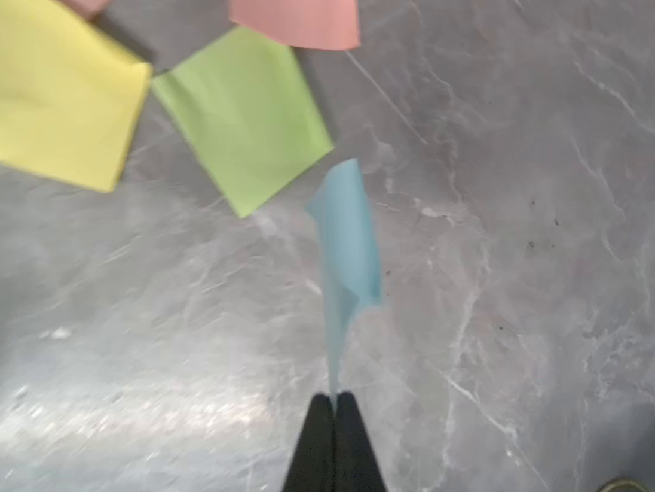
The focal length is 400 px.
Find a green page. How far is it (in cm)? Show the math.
Location: (245, 116)
Edge pixels: (193, 152), (304, 76)
Apparent size = sqrt((304 - 193)^2 + (152 - 76)^2) = 135 px
Actual size: about 6.5 cm
Distance = focal length * actual size / apparent size = 400 * 6.5 / 135 = 19.3 cm
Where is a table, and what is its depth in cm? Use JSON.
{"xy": [538, 272], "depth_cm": 24.6}
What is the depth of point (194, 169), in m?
0.198
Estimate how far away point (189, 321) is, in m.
0.199
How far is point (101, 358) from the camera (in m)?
0.190
